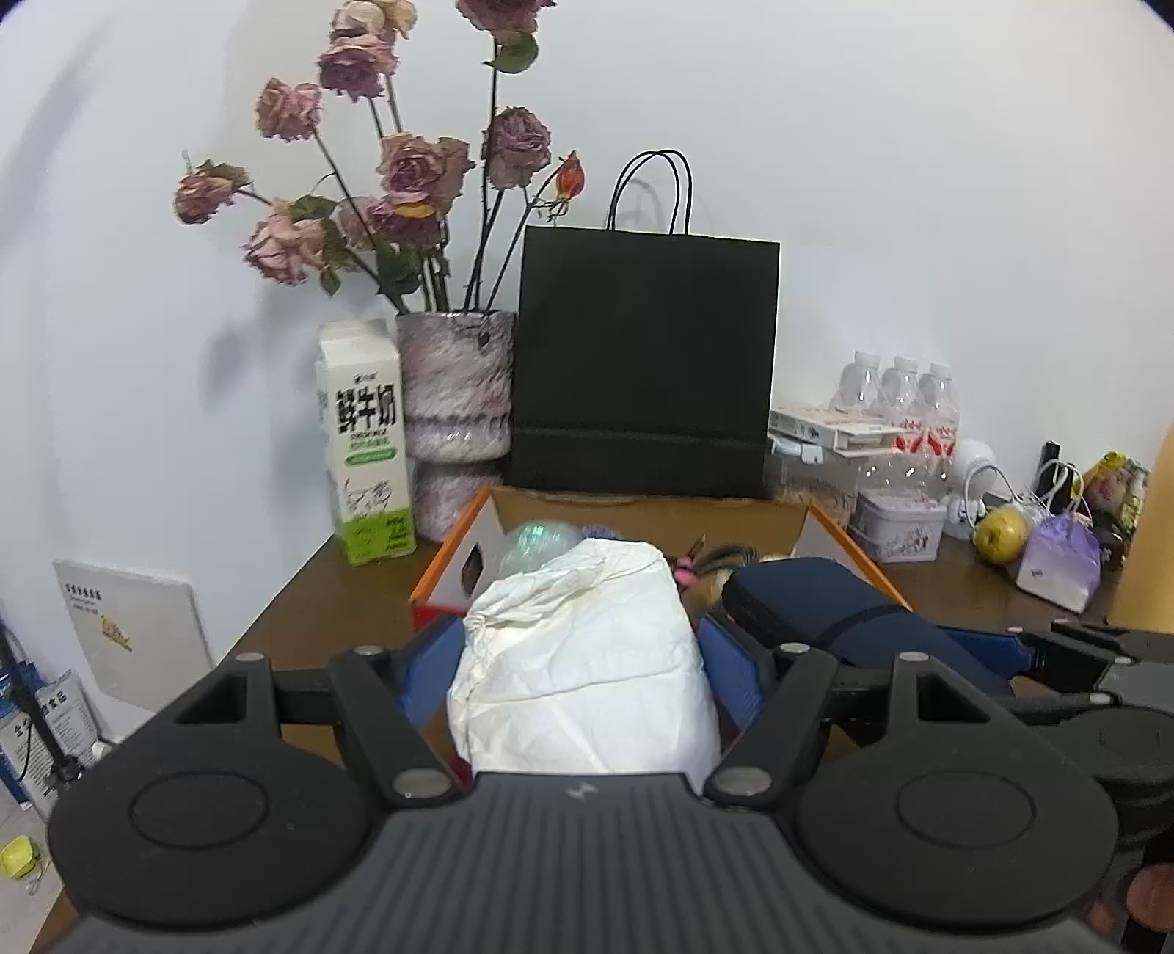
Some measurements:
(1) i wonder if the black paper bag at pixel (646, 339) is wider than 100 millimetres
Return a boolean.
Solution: true
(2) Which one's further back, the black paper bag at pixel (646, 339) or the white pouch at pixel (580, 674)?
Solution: The black paper bag is the more distant one.
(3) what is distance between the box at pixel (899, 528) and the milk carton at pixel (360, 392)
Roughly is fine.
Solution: Best guess: 57 centimetres.
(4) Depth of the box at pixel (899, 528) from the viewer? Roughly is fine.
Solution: The box at pixel (899, 528) sits about 54 centimetres away.
